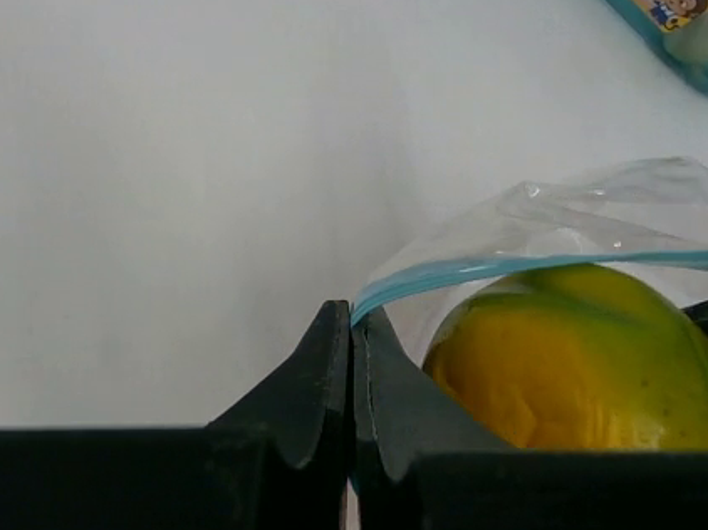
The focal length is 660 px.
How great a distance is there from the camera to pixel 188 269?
11.64 inches

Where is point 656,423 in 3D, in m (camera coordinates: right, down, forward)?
(0.048, 0.025, 0.106)

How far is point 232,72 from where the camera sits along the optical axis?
33.1cm

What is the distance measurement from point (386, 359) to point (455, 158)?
0.935 feet

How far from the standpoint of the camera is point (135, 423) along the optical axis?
270 millimetres

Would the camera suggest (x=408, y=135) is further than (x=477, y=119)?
No

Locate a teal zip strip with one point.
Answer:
(470,270)

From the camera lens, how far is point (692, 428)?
0.351ft

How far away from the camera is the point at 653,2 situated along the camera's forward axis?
0.445m

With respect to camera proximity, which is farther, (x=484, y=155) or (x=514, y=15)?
(x=514, y=15)

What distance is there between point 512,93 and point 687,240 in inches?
6.05

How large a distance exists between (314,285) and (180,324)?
67 millimetres

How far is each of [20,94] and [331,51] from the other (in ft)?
0.530

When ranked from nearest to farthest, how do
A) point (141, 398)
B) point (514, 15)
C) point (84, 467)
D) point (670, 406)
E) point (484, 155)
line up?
point (84, 467) < point (670, 406) < point (141, 398) < point (484, 155) < point (514, 15)

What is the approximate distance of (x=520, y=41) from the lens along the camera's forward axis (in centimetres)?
42.7

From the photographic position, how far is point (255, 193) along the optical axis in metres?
0.319

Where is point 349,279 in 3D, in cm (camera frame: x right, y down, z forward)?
(-0.2, 0.7, 32.8)

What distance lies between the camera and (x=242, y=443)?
0.038 meters
